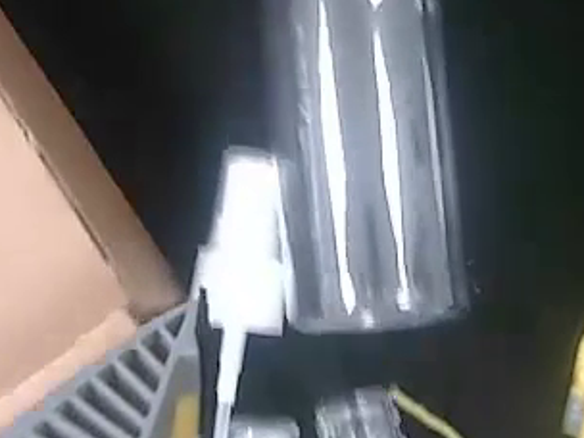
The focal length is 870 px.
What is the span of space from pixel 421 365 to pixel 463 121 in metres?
0.06

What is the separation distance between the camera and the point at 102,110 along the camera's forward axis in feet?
0.78

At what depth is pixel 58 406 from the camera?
0.343ft

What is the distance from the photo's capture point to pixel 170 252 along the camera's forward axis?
233 mm

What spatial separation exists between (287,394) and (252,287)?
3.2 cm

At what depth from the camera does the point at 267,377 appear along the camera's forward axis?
0.23 meters

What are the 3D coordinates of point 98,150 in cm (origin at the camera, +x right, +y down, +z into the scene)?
(-5.3, -1.9, 23.8)

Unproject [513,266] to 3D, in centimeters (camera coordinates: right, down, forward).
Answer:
(5.6, 1.2, 21.9)

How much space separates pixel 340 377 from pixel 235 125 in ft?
0.23

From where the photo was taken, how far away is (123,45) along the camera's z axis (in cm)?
23.9

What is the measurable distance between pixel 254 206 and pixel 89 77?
2.47 inches

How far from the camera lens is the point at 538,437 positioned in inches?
8.49

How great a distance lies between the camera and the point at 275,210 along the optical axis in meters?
0.22

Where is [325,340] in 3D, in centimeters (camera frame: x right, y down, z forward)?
(0.9, 3.1, 22.6)

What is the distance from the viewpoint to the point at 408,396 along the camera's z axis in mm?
222

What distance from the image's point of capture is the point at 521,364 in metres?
0.22

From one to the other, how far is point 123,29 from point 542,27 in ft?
0.37

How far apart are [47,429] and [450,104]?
146mm
